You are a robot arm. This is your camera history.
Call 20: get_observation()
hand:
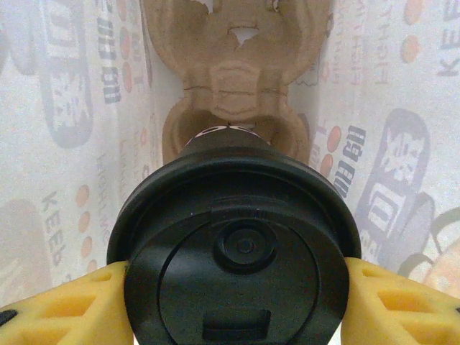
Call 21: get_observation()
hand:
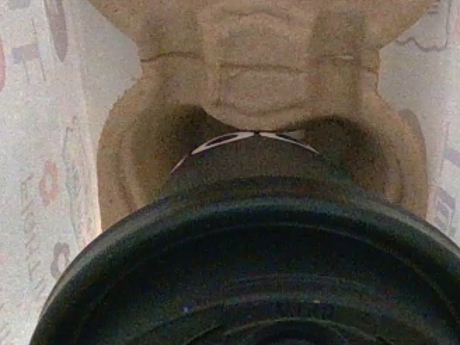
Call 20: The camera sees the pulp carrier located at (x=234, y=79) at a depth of 17.1 cm.
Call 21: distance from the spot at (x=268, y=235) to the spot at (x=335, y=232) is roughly 1.0 cm
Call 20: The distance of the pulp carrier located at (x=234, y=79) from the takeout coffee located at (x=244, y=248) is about 12.5 cm.
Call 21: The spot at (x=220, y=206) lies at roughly 7.9 cm from the camera.
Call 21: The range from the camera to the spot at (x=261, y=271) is 7.2 cm.
